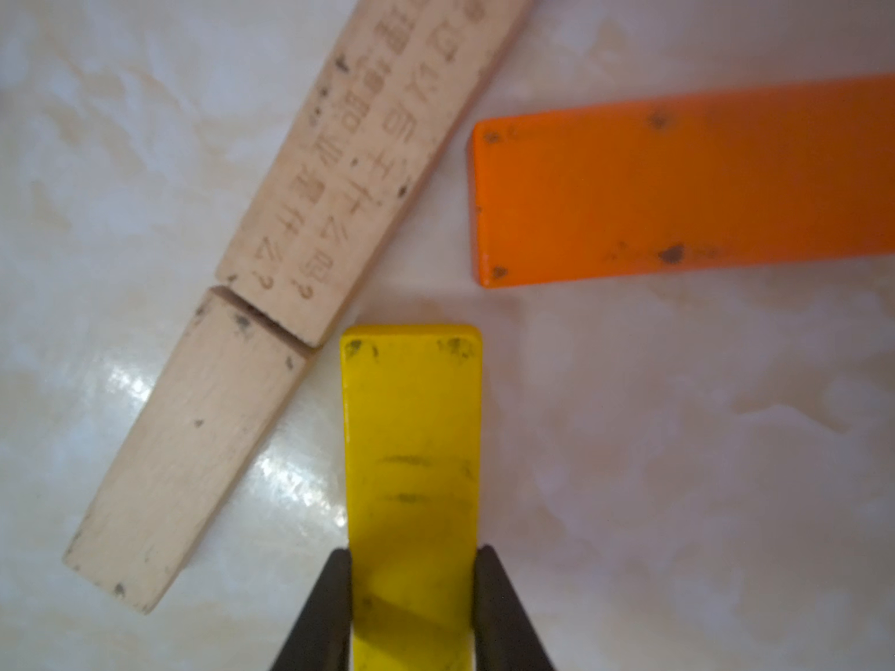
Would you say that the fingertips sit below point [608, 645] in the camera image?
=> no
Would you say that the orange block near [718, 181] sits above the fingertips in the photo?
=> yes
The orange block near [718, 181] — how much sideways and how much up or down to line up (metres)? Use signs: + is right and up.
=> (0.058, 0.081)
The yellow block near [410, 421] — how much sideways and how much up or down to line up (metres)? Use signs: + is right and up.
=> (0.001, 0.039)
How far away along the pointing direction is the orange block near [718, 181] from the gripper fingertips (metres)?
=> 0.015
